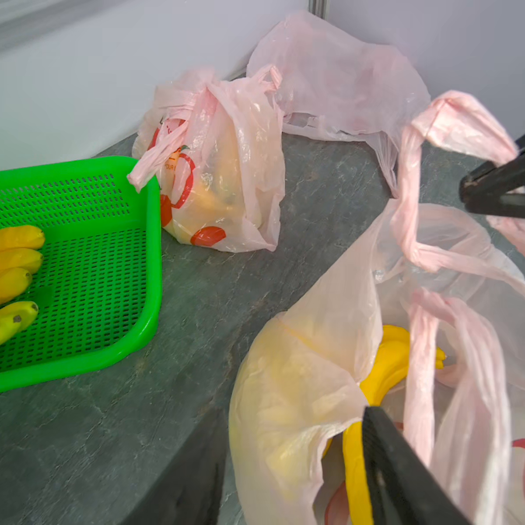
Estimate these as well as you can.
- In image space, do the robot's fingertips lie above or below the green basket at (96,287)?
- In the photo, the robot's fingertips are below the green basket at (96,287).
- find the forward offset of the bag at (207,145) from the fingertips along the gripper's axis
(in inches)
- About 13.4 in, forward only.
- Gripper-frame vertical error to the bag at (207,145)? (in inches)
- The up/down move of the end effector in its own frame that lines it up with the bag at (207,145) is 1.5 in up.
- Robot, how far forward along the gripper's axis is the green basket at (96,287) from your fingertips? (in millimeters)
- Approximately 292 mm.
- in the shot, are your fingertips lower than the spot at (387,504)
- No.
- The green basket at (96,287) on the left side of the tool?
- yes
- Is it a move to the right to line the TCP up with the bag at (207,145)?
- no
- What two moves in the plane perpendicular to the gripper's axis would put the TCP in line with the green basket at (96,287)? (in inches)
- Move the gripper 10.7 in to the left and 5.2 in down.
